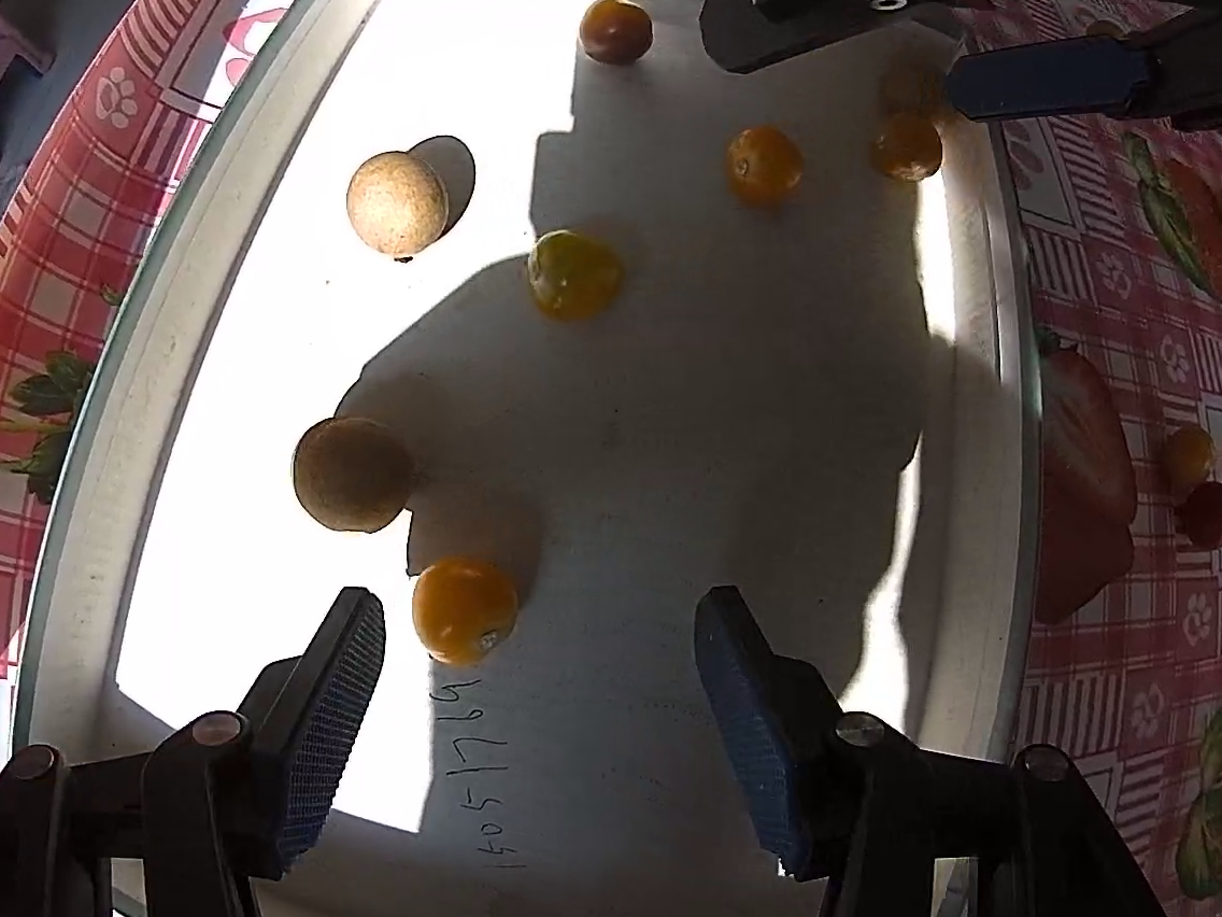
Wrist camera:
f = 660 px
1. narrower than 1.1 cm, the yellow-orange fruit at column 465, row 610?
No
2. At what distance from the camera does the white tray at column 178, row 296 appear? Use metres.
About 0.148 m from the camera.
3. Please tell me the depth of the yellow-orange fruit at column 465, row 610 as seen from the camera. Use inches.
The yellow-orange fruit at column 465, row 610 sits about 5.0 in away.
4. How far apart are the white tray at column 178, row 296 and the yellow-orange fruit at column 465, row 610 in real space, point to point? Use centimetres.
Best guess: 10.5 cm.
